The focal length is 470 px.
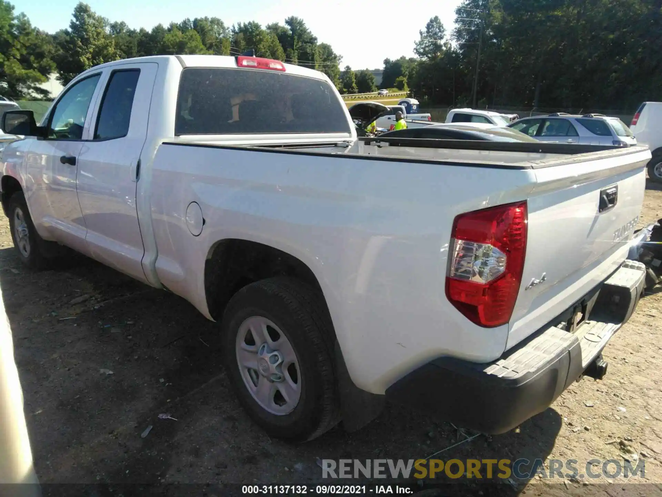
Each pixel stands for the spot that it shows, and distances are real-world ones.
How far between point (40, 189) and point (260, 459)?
133 inches

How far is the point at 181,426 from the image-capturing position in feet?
8.89

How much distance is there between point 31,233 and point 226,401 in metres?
3.30

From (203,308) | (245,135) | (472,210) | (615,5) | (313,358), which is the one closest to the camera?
(472,210)

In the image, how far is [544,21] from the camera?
1602 inches

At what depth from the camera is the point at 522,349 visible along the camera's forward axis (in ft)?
6.07

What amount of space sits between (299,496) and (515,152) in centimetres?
256

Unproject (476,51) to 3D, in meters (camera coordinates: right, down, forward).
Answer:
(15.94, -21.52, 51.56)

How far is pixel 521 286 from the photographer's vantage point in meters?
1.73

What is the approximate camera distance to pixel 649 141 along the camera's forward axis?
12875 mm

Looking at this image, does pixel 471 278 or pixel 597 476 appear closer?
pixel 471 278

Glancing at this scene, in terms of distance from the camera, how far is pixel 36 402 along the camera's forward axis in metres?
2.90

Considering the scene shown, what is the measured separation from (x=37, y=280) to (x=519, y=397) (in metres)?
4.91

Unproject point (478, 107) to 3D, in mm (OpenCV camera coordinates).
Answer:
(14913, -14251, 47688)

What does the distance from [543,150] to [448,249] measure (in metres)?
1.90

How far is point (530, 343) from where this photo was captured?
1899 millimetres

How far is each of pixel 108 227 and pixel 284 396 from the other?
1985 mm

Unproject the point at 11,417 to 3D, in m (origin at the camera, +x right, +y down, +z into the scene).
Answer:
(-0.93, 0.49, 1.37)

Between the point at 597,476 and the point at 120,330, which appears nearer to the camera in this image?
the point at 597,476

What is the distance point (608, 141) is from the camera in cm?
1159

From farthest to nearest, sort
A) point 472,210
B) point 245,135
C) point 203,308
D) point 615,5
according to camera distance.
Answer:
point 615,5 > point 245,135 > point 203,308 > point 472,210

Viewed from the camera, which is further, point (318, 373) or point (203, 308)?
point (203, 308)

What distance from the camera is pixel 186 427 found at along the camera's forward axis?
270 centimetres
